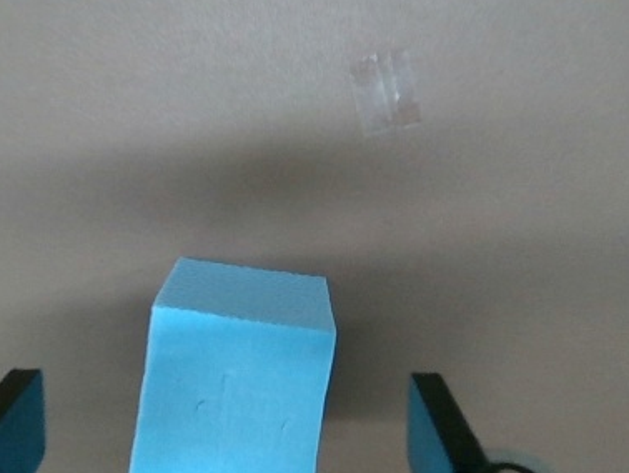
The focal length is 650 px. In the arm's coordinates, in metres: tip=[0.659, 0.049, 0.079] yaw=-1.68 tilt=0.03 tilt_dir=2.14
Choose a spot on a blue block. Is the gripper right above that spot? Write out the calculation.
Blue block: at (230, 390)
Where the gripper would land: (239, 323)
Error right in the image ≈ -0.004 m
Error up in the image ≈ -0.023 m
Image right, in the arm's axes = (cos(yaw), sin(yaw)) = (cos(-1.68), sin(-1.68)) = (-0.109, -0.994)
Image up, in the arm's axes = (-sin(yaw), cos(yaw)) = (0.994, -0.109)
Move = error right × image right + error up × image up = -0.004 × (-0.109, -0.994) + (-0.023) × (0.994, -0.109) = (-0.022, 0.006) m
New position = tip + move = (0.659, 0.049) + (-0.022, 0.006) = (0.637, 0.055) m
Length of the move = √((-0.022)² + 0.006²) = 0.023 m
Lined up (within 0.02 m)? 0.023 ≥ 0.02, so no
